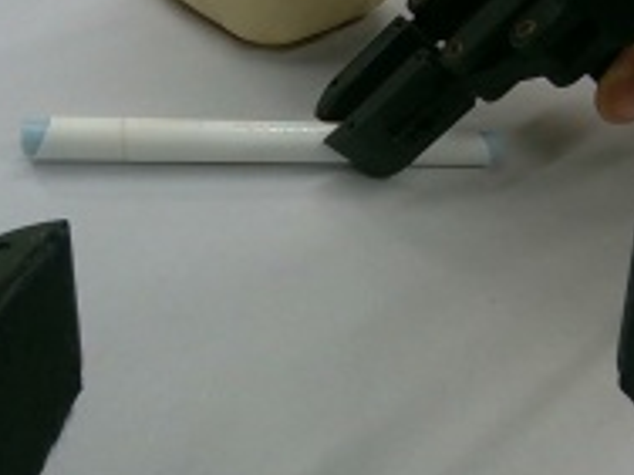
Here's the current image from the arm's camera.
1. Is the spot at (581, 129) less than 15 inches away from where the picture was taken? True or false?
True
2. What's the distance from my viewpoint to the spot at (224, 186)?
9 inches
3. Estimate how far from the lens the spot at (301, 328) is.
7 inches
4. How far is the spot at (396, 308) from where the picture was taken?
8 inches
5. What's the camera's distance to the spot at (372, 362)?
7 inches
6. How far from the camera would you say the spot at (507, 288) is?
8 inches
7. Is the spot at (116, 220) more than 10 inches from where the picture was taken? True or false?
False
